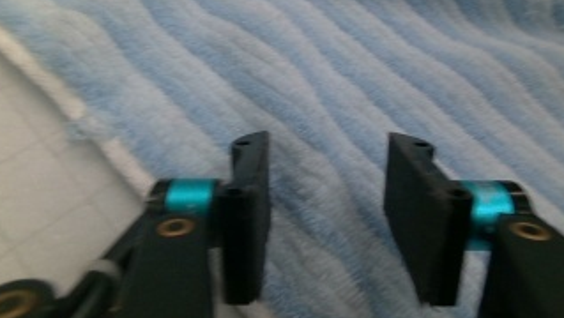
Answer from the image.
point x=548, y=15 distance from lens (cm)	19
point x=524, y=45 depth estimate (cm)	18
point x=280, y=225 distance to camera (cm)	10
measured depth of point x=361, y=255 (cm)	10
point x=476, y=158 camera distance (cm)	14
